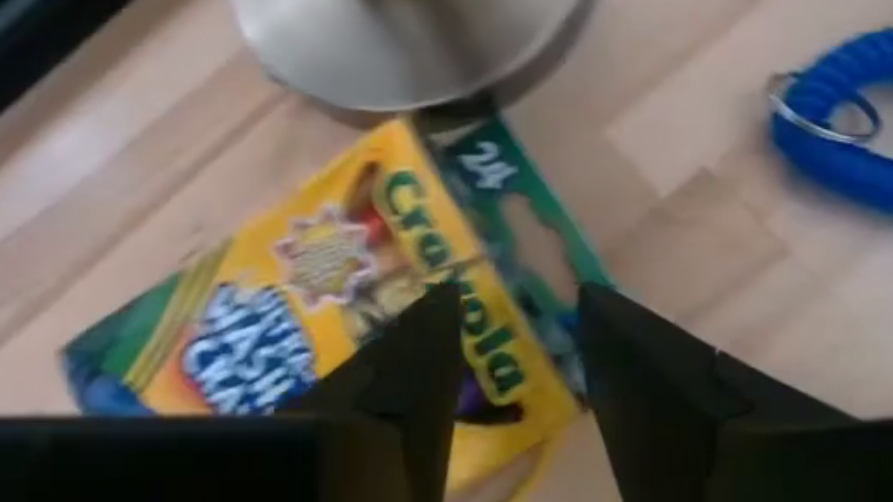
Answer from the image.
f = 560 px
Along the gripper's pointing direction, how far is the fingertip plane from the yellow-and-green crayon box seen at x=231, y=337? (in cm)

0.8 cm.

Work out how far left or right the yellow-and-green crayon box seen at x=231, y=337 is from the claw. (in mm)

62 mm left.

